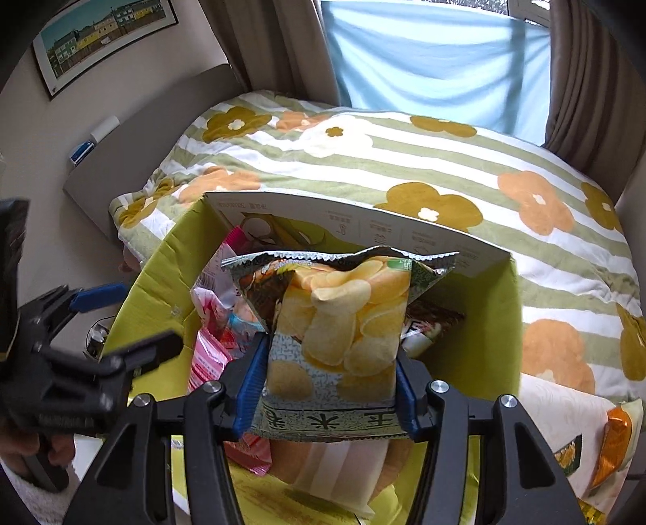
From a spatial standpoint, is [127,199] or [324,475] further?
[127,199]

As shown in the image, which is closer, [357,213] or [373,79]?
[357,213]

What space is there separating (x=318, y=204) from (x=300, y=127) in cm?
92.4

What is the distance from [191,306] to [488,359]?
0.970 ft

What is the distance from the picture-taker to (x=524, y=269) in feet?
1.445

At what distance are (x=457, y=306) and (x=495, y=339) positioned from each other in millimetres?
54

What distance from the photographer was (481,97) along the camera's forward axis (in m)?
0.780

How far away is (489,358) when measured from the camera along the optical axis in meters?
0.133

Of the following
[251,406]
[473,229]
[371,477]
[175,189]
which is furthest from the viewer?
[175,189]

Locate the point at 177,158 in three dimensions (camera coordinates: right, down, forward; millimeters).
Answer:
(-634, -513, 853)

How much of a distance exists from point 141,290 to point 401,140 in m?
0.859

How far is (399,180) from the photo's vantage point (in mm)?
644

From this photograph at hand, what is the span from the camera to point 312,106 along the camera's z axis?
1.062m

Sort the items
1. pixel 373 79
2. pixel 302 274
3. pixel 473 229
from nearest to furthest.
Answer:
pixel 302 274 < pixel 473 229 < pixel 373 79

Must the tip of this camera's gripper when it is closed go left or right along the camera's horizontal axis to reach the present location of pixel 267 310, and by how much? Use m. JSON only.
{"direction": "left", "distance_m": 0.026}

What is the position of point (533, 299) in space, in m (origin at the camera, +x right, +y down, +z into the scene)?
(0.464, 0.052, 0.399)

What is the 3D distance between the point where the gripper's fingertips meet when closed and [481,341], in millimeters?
116

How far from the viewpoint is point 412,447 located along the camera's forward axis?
0.179 m

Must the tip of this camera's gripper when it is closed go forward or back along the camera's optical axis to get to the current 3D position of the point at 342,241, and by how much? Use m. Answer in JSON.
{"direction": "forward", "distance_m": 0.089}

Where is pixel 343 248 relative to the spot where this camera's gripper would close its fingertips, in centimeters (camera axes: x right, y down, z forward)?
(1.7, -6.1, 9.3)

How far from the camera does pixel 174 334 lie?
121 millimetres

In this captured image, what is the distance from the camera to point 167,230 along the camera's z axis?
1.993 feet

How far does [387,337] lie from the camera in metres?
0.085

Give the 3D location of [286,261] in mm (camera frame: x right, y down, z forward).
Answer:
(-17, -7, 111)

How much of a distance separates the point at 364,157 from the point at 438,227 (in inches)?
26.09

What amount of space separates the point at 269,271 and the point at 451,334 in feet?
0.541

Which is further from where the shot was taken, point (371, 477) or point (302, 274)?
point (371, 477)
